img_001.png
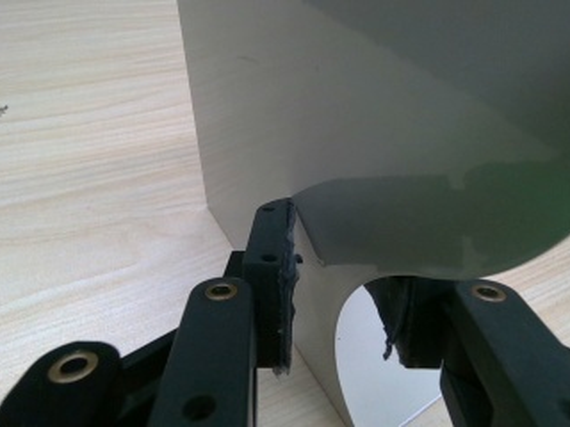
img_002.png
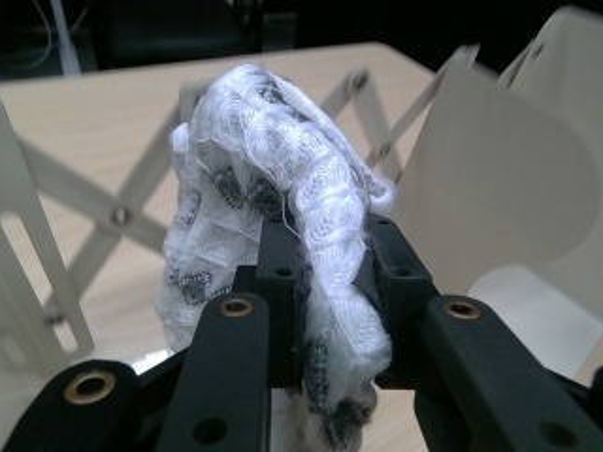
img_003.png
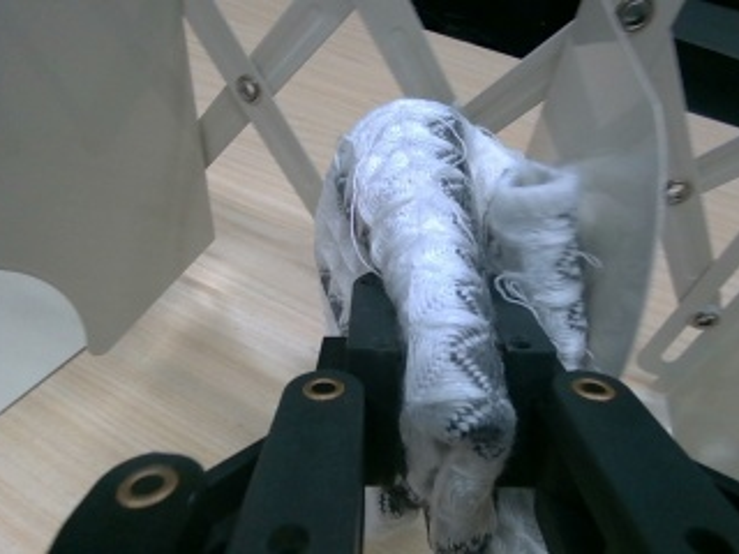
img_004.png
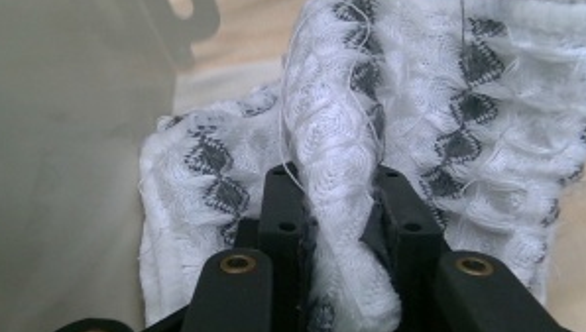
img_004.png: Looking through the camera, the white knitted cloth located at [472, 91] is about 115 mm away.
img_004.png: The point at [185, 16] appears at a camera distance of 178 mm.
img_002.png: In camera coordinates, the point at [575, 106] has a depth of 268 mm.
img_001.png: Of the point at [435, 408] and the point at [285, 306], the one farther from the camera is the point at [435, 408].
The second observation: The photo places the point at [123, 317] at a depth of 248 mm.
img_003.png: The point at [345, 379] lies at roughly 72 mm from the camera.
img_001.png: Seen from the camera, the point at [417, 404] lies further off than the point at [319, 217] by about 48 mm.
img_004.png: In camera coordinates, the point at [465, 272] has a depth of 71 mm.
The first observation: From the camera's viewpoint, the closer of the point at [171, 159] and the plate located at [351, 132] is the plate located at [351, 132].
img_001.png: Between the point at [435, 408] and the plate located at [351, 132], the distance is 123 mm.
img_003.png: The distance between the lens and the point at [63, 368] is 207 mm.
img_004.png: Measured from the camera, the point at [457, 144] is 112 mm away.
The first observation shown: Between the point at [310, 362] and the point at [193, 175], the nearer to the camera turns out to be the point at [310, 362].
